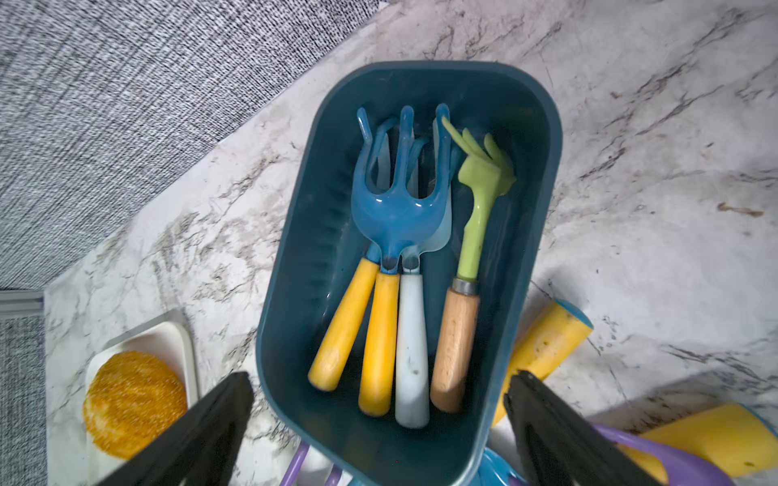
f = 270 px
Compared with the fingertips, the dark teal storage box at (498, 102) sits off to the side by 7.5 cm right.
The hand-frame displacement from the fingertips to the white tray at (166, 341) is 26.8 cm left, 17.6 cm down and 18.5 cm forward.
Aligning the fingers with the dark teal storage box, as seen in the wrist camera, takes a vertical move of 8.1 cm up.
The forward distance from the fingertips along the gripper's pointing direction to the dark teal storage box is 12.9 cm.
